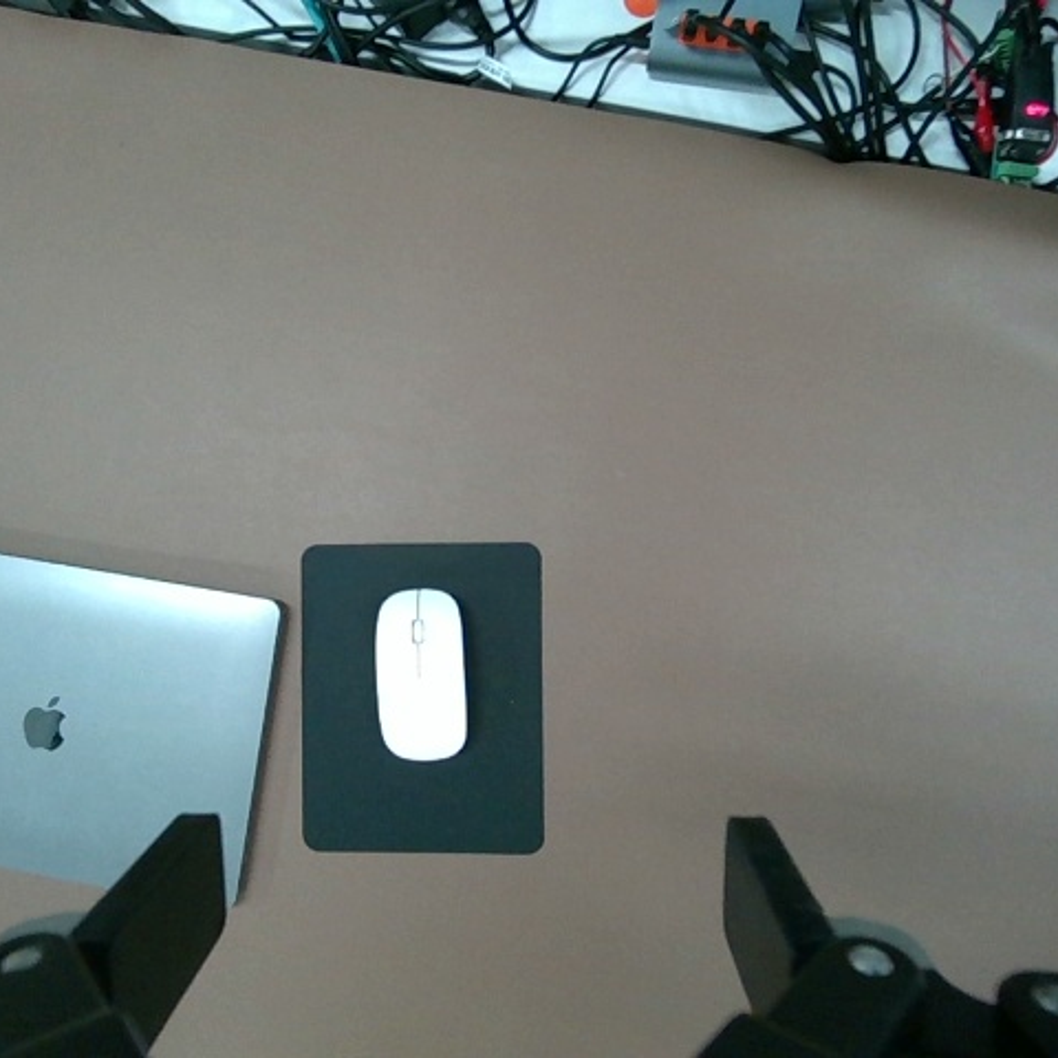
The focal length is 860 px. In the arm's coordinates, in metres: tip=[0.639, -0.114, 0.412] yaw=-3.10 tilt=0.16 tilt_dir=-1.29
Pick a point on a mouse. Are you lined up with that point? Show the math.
Mouse: at (419, 662)
Spot straight below the gripper: (538, 670)
Error right in the picture ≈ -0.077 m
Error up in the picture ≈ 0.008 m
Picture right, in the arm's axes = (cos(yaw), sin(yaw)) = (cos(-3.10), sin(-3.10)) = (-0.999, -0.042)
Picture up, in the arm's axes = (-sin(yaw), cos(yaw)) = (0.042, -0.999)
Move = error right × picture right + error up × picture up = -0.077 × (-0.999, -0.042) + 0.008 × (0.042, -0.999) = (0.077, -0.005) m
Target = tip + move = (0.639, -0.114) + (0.077, -0.005) = (0.716, -0.119) m
Distance to move = √(0.077² + (-0.005)²) = 0.077 m
Lined up (within 0.02 m)? 0.077 ≥ 0.02, so no
